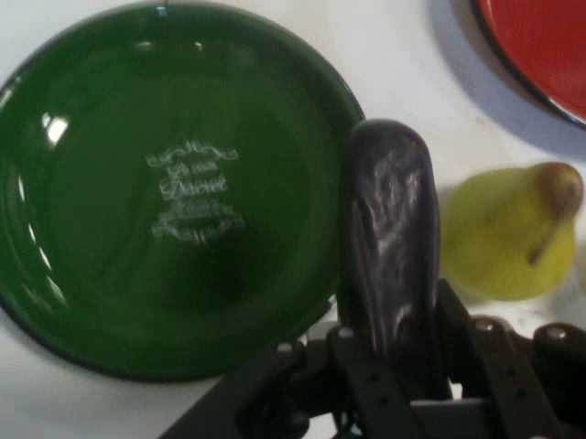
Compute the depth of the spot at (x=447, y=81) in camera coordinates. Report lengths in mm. 370 mm
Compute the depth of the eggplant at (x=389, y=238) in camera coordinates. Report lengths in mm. 166 mm
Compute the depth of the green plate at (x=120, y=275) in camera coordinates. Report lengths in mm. 313 mm
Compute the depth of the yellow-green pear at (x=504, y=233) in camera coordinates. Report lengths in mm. 276 mm
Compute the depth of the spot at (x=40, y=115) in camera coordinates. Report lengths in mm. 321 mm
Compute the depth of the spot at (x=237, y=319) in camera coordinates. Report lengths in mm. 312 mm
